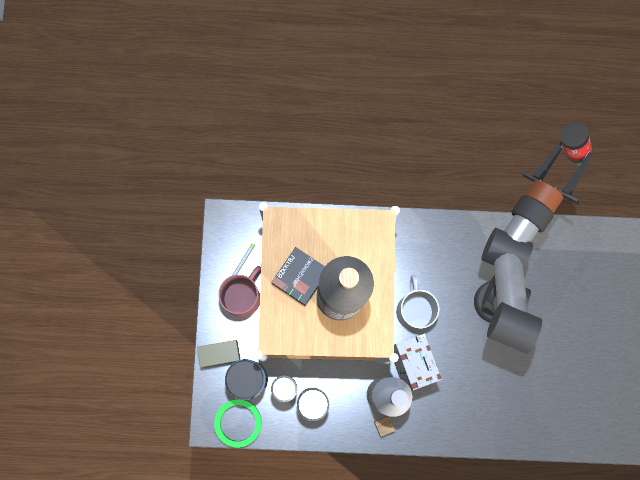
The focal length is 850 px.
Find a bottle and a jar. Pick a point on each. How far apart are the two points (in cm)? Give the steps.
Bottle: pixel (344, 287), depth ~ 129.1 cm
Jar: pixel (246, 379), depth ~ 169.8 cm
Gap in the image plane ~ 27.6 cm
Depth gap = 169.8 - 129.1 = 40.7 cm
Straight-line distance = sqrt(gap in the image plane**2 + depth gap**2) = sqrt(27.6**2 + 40.7**2) = 49.2 cm
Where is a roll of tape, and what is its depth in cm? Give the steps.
Position in the image: (224, 436)
Edges: (214, 423), (261, 423)
Size in pixels = 261 - 214 = 47 px
Real size ~ 10.0 cm
Depth = focal length * real size / size in pixels = 850 * 10.0 / 47 = 180.9 cm
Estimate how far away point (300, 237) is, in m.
1.603
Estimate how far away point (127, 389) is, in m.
2.609
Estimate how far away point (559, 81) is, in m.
2.796
